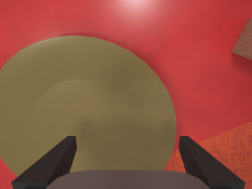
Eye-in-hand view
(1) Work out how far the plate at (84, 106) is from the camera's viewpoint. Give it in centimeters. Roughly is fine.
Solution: Seen from the camera, the plate at (84, 106) lies at a depth of 25 centimeters.
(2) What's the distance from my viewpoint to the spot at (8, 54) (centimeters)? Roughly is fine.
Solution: In this image, the depth of the spot at (8, 54) is roughly 24 centimeters.
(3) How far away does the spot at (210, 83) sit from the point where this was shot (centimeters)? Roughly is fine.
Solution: In this image, the depth of the spot at (210, 83) is roughly 24 centimeters.
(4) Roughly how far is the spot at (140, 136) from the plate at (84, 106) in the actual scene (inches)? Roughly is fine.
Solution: As the crow flies, the spot at (140, 136) to the plate at (84, 106) is 3 inches.
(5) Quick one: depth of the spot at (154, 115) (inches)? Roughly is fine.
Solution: The spot at (154, 115) appears at a camera distance of 10 inches.
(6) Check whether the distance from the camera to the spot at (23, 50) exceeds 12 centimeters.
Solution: yes
